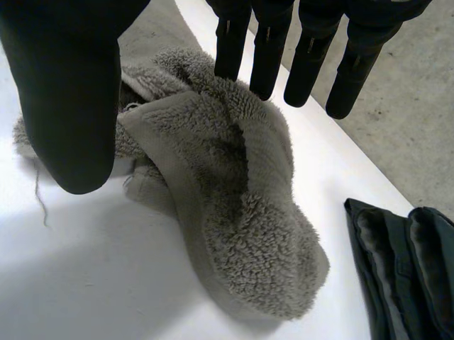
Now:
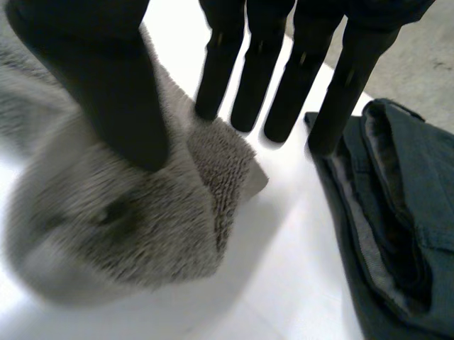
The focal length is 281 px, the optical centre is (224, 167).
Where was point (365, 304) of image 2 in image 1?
out of view
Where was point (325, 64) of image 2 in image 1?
[361, 150]
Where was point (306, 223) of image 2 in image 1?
[345, 315]
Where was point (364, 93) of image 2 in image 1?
[393, 186]
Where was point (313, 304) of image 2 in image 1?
out of view
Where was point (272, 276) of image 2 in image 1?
out of view
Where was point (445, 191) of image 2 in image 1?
out of view
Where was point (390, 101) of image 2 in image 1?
[439, 212]
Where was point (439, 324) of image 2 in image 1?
out of view
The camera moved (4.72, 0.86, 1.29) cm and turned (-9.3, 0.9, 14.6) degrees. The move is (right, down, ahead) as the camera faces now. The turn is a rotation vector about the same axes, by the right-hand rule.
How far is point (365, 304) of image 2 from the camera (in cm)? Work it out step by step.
Same point in image 1: out of view, so can't triangulate
Depth by eye ≈ 17.7 cm
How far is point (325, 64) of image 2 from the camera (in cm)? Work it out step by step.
Same point in image 1: (361, 150)
Lens distortion: small
Without the rotation = (361, 150) rotated by (9.3, -0.9, -14.6) degrees = (345, 69)
Disparity in x = 345 - 325 = 20 px
Pixels from centre = 345 - 224 = 121 px
Depth = (focal length × move right - pixels from centre × move ahead) / disparity = (281 × 4.72 - 121 × 1.29) / 20 = (1326.32 - 156.09) / 20 = 1170.23 / 20 = 58.5 cm
